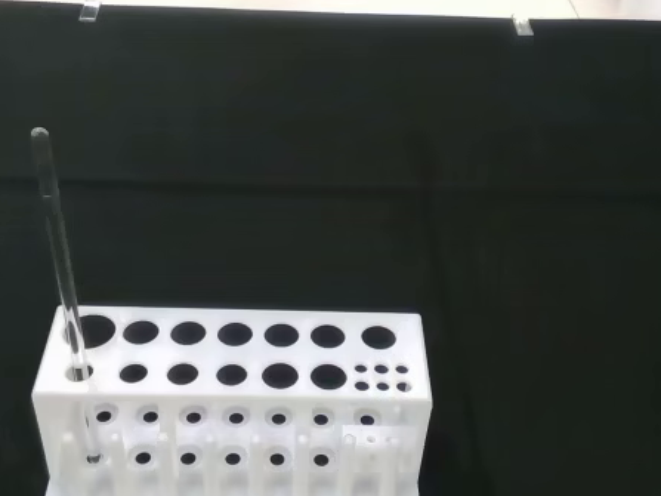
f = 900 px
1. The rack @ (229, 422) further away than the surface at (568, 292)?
no
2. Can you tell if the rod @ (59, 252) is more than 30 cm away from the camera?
yes
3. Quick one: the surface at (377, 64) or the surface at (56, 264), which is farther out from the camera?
surface at (377, 64)
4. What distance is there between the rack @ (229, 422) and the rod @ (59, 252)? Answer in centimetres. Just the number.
14.8
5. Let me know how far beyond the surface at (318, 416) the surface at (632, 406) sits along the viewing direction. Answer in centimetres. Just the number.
10.3
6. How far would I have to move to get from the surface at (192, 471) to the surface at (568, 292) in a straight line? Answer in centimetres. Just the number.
33.8
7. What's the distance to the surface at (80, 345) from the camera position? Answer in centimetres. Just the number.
51.3
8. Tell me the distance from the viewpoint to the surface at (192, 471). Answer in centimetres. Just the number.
56.1
